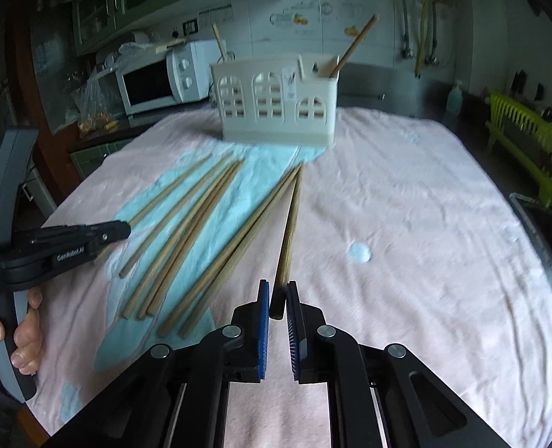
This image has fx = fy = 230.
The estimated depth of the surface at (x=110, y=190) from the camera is 0.303 m.
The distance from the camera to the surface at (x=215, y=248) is 0.203 m.
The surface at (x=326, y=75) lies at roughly 0.294 m from the camera.
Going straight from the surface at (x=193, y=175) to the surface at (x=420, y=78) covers 1.093 m.
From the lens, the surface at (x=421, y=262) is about 0.173 m away.
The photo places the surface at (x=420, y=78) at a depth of 0.757 m.
